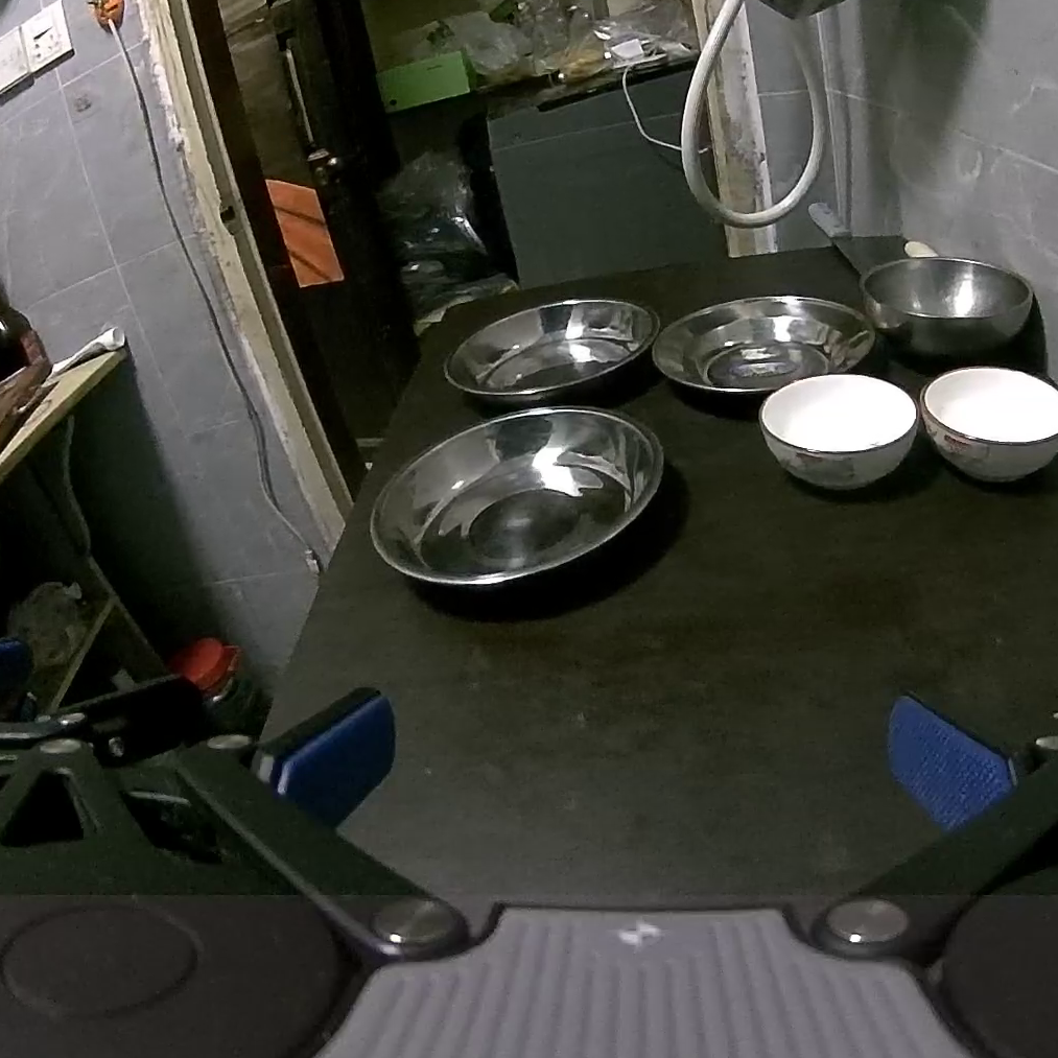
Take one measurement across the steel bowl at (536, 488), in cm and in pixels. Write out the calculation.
Real size: about 16.8 cm
Opposite edges: (371, 538), (662, 454)
Apparent size = sqrt((662 - 371)^2 + (538 - 454)^2) = 303 px
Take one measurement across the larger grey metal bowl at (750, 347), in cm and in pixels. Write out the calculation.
Real size: about 15.8 cm
Opposite edges: (653, 355), (873, 335)
Apparent size = sqrt((873 - 653)^2 + (355 - 335)^2) = 221 px
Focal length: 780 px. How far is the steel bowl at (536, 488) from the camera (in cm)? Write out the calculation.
Depth = focal length * real size / apparent size = 780 * 16.8 / 303 = 43.2 cm
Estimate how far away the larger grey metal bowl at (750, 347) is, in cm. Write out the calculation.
Depth = focal length * real size / apparent size = 780 * 15.8 / 221 = 55.8 cm
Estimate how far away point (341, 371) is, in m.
1.876
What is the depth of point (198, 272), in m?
0.964
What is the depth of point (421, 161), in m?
1.841
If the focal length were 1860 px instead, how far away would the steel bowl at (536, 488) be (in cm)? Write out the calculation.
Depth = focal length * real size / apparent size = 1860 * 16.8 / 303 = 103.1 cm
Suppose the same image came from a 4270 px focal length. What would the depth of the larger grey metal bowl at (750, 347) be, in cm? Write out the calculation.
Depth = focal length * real size / apparent size = 4270 * 15.8 / 221 = 305.3 cm
